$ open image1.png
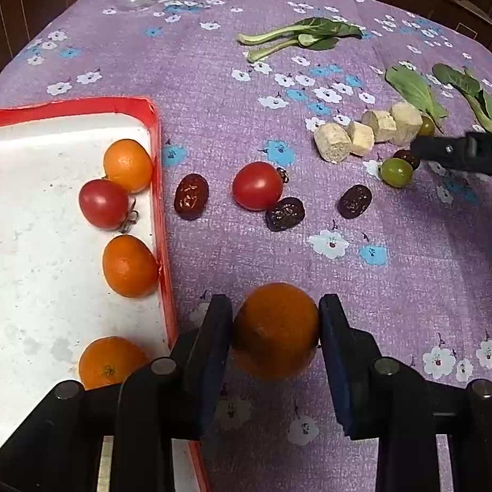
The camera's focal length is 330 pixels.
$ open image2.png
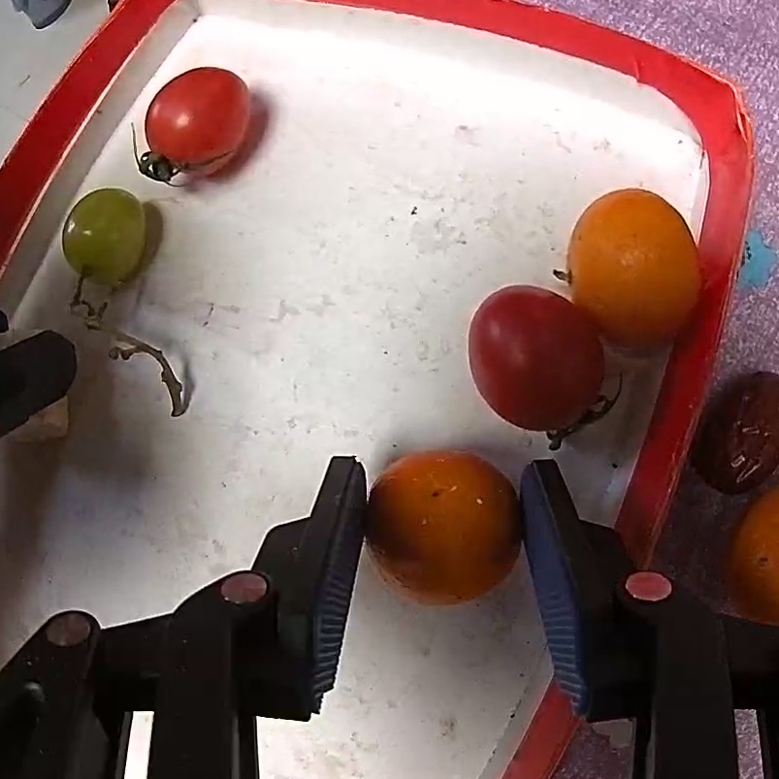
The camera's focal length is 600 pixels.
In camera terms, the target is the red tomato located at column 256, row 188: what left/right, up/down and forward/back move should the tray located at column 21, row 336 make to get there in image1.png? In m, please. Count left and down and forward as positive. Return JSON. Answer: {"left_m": -0.132, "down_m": -0.085, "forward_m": 0.070}
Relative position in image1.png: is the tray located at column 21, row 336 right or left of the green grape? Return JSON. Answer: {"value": "left"}
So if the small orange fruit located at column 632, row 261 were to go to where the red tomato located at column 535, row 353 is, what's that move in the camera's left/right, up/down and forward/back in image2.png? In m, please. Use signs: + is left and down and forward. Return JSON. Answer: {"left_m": 0.022, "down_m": 0.019, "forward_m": -0.002}
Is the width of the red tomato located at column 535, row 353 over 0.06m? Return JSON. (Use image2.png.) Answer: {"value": false}
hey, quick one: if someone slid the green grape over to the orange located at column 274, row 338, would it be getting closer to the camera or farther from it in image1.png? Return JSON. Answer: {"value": "closer"}
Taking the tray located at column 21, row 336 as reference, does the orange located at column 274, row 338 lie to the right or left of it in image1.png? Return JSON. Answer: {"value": "right"}
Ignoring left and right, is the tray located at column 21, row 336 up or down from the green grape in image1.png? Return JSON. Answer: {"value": "down"}
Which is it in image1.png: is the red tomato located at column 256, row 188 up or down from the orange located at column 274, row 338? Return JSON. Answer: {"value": "up"}
